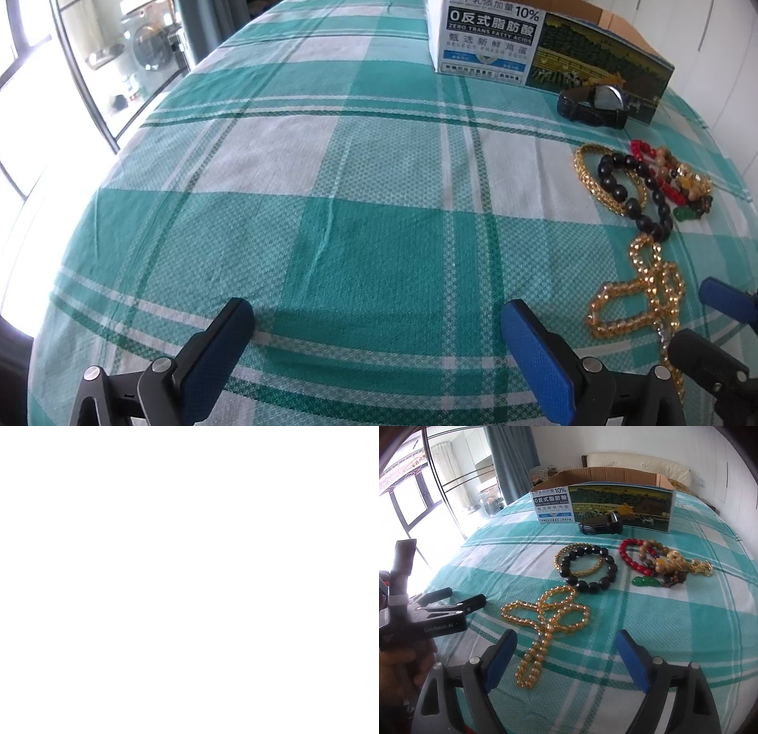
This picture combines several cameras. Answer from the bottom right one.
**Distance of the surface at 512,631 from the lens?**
10.7 centimetres

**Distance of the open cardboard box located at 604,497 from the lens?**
20.7 centimetres

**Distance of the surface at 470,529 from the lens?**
230.3 centimetres

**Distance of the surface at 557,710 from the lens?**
8.8 centimetres

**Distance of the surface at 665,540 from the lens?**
19.5 centimetres

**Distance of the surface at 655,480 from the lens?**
25.4 centimetres

